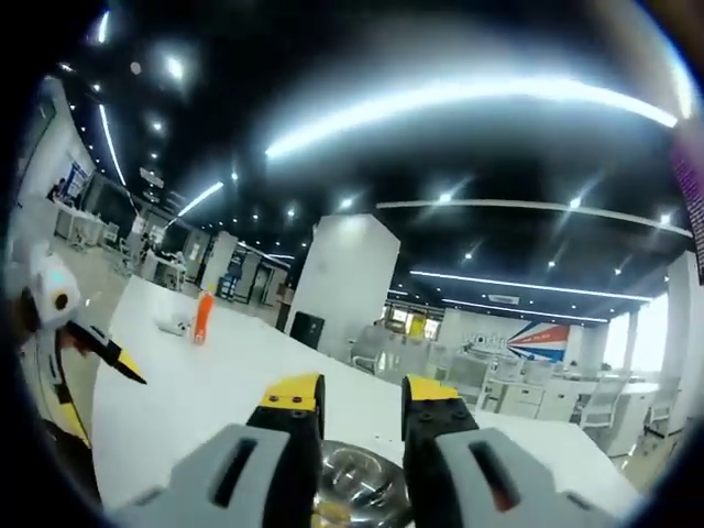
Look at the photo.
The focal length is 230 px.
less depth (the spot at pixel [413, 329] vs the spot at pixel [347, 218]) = spot at pixel [413, 329]
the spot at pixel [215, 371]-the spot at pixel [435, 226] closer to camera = spot at pixel [215, 371]
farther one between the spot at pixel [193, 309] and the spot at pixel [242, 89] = spot at pixel [242, 89]
